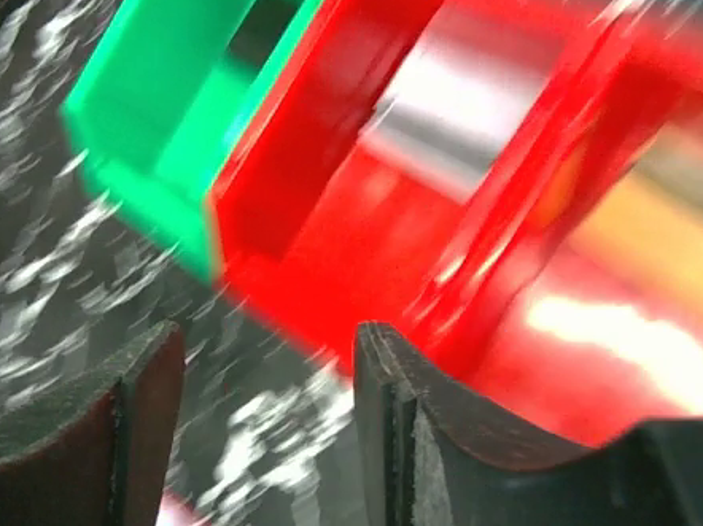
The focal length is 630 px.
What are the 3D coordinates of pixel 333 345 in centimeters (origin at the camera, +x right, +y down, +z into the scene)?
(-0.9, 3.9, 29.3)

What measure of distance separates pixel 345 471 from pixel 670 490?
0.301 metres

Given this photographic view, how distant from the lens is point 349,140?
13.63 inches

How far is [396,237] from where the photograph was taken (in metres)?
0.332

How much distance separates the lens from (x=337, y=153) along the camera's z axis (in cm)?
34.4

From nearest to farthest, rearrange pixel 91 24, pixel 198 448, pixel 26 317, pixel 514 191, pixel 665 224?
1. pixel 514 191
2. pixel 665 224
3. pixel 198 448
4. pixel 26 317
5. pixel 91 24

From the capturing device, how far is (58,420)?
84 mm

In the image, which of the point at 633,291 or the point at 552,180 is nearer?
the point at 552,180

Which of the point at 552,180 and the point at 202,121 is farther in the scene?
the point at 202,121

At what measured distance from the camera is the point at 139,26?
344 millimetres

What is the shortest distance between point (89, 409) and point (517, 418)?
0.201 ft

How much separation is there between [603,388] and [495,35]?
0.539 ft

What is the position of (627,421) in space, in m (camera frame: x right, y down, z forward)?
(0.118, 0.068, 0.276)

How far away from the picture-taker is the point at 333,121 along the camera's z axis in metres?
0.326

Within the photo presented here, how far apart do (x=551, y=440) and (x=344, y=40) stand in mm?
257

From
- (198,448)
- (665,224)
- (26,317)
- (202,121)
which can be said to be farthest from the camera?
(26,317)

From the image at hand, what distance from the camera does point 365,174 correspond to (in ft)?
1.133

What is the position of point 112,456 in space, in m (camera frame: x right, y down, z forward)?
(-0.035, 0.028, 0.088)

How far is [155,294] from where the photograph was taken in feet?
1.278

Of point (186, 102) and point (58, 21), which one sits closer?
point (186, 102)

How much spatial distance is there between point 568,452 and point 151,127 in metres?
0.367

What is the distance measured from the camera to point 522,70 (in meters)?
0.308

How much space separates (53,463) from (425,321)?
184mm
